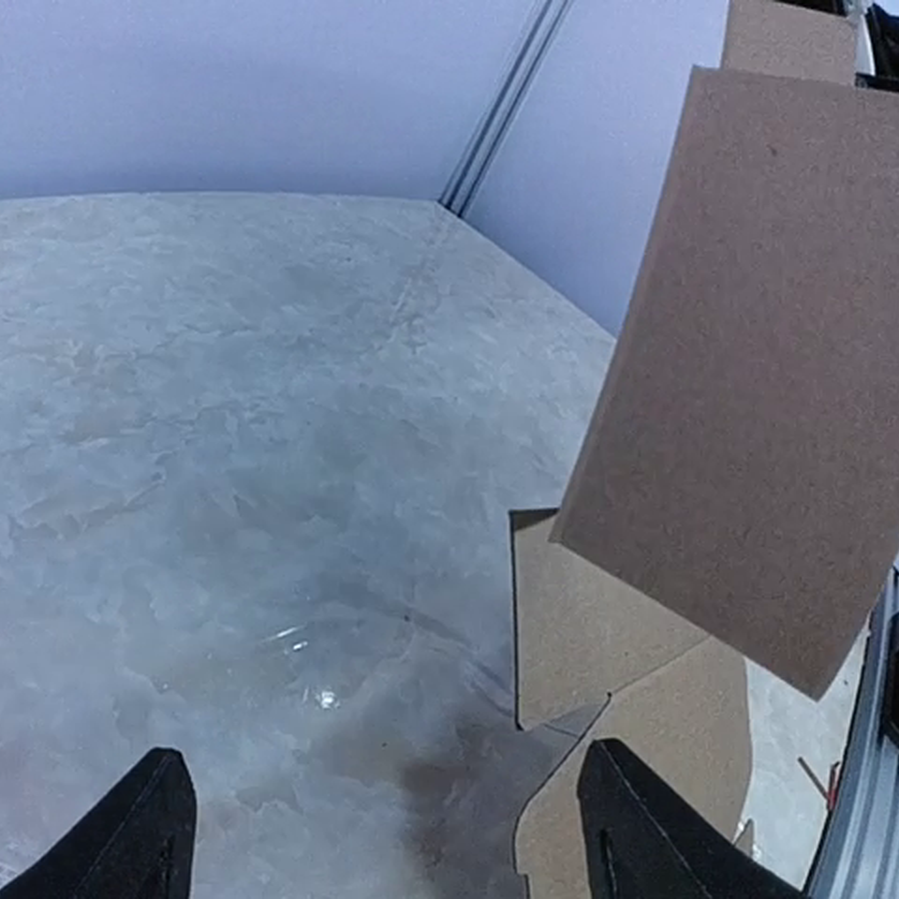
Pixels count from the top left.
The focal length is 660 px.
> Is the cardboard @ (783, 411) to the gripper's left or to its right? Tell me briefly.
Aligning the TCP with the cardboard @ (783, 411) requires a shift to the right.
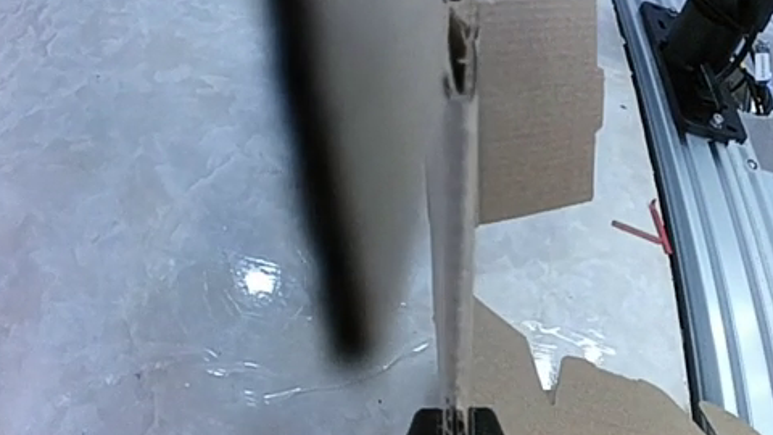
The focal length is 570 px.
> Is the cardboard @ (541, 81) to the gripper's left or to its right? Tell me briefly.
Aligning the TCP with the cardboard @ (541, 81) requires a shift to the right.
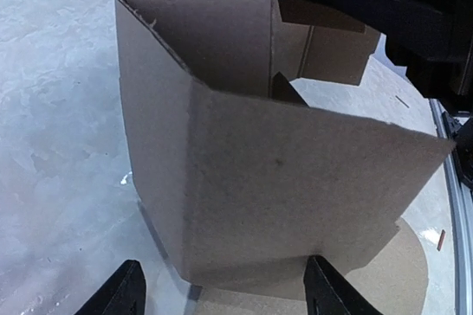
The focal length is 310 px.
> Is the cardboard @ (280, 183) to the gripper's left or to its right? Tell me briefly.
Aligning the TCP with the cardboard @ (280, 183) requires a shift to the right.
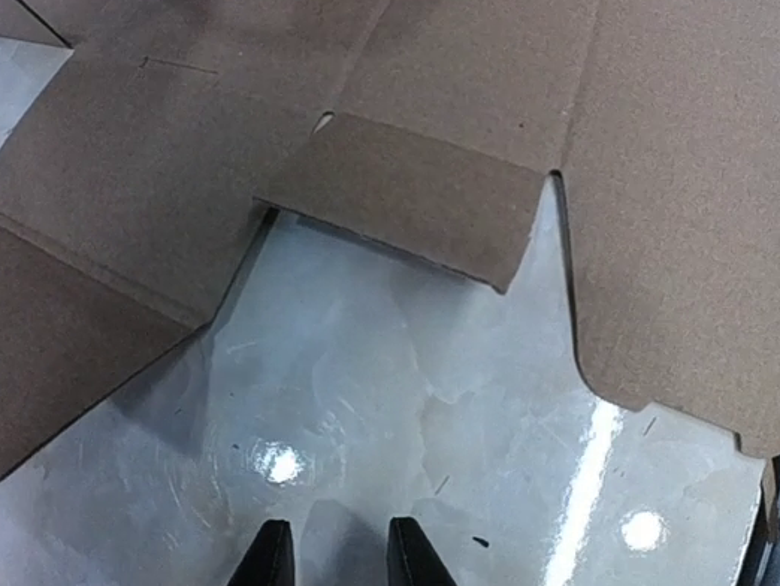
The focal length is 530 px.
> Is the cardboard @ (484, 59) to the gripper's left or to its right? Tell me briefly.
Aligning the TCP with the cardboard @ (484, 59) requires a shift to the right.
